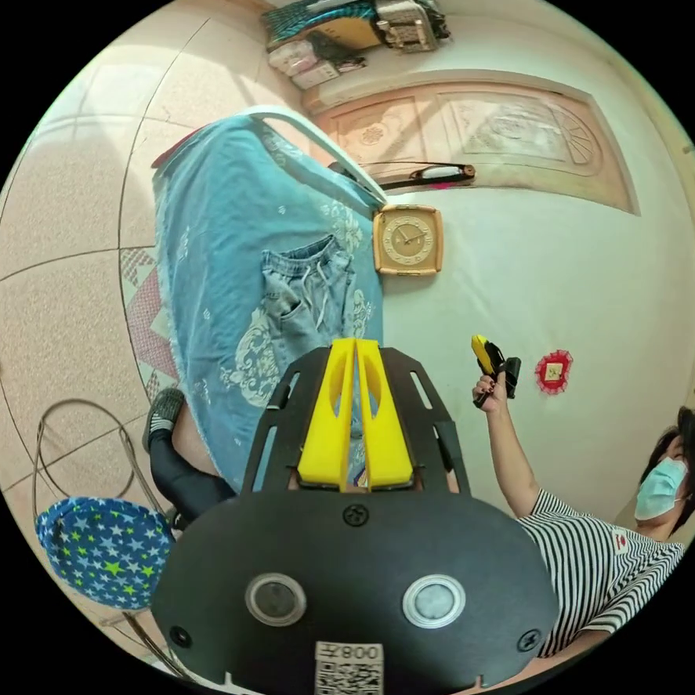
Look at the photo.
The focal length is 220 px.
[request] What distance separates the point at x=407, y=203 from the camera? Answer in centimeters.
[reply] It's roughly 120 centimeters from the lens.
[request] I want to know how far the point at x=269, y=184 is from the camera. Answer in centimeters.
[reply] 50 centimeters, roughly.
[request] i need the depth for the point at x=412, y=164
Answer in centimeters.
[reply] It's 113 centimeters away.
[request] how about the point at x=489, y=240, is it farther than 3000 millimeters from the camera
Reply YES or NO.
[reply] NO
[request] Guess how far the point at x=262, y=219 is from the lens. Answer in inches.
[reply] The depth is 20 inches.
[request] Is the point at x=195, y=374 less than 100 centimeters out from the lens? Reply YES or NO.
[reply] YES
